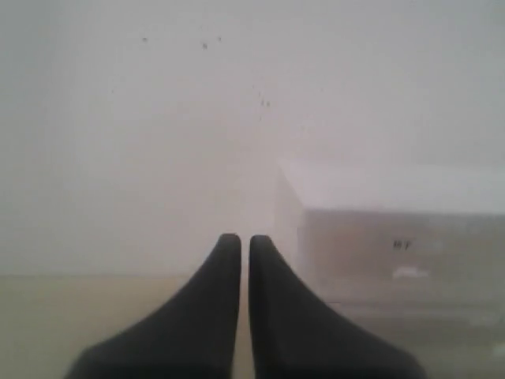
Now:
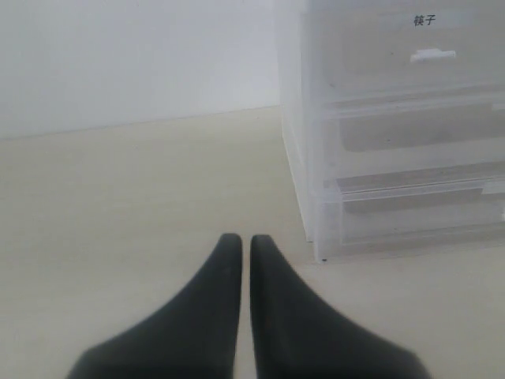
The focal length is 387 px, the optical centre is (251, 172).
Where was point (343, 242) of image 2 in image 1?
out of view
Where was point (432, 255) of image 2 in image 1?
out of view
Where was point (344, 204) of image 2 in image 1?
out of view
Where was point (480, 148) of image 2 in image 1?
[471, 353]
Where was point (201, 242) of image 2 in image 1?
out of view
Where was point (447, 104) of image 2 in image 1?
[436, 308]
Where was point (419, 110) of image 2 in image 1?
[411, 310]
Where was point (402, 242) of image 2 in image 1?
out of view
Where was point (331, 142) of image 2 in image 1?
hidden
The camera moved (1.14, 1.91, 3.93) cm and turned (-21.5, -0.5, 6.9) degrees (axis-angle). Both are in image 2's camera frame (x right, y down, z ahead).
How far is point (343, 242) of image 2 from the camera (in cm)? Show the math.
In image 1: out of view, so can't triangulate
Estimated depth ≈ 37.1 cm
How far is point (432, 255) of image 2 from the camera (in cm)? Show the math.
In image 1: out of view, so can't triangulate
Estimated depth ≈ 36.7 cm
